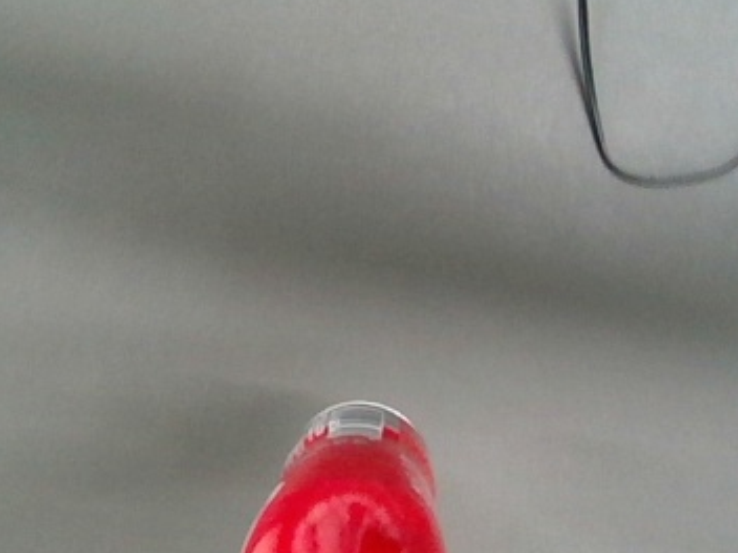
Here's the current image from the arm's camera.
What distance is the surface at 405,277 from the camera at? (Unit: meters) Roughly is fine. 0.46 m
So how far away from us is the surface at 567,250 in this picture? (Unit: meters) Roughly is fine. 0.46 m
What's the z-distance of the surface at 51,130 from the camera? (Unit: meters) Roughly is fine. 0.46 m
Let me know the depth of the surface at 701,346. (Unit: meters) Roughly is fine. 0.46 m
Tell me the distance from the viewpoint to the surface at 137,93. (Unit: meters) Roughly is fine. 0.46 m
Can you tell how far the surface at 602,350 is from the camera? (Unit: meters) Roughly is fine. 0.46 m
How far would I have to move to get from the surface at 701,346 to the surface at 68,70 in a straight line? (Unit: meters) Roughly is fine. 0.39 m
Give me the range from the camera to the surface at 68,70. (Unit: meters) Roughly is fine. 0.46 m
